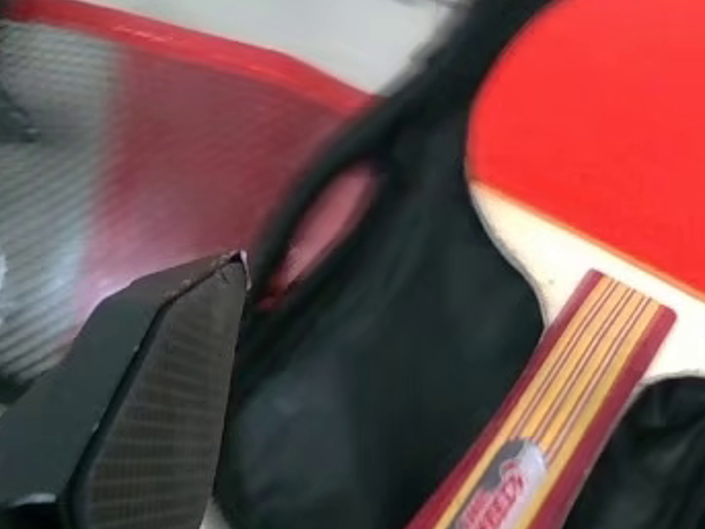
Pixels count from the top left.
Input: Give me the direct distance from the spot at (x=360, y=268) to the spot at (x=592, y=188). (in millimetres) Number only.
Output: 73
Input: Need depth of the spot at (x=582, y=425) from the camera. (in millimetres) Number only.
Output: 202
Input: Guess how far the spot at (x=270, y=157) is from the lens. (in millimetres) Number only.
Output: 242
Input: Checking: how far is the spot at (x=1, y=161) from my camera right now, in millimetres? Number only.
Output: 251
Input: In this picture, how far from the camera is the spot at (x=169, y=295), in millimetres? Number only.
Output: 85
Input: How distant is the spot at (x=467, y=239) from the spot at (x=1, y=161), in millimetres? Number only.
Output: 142
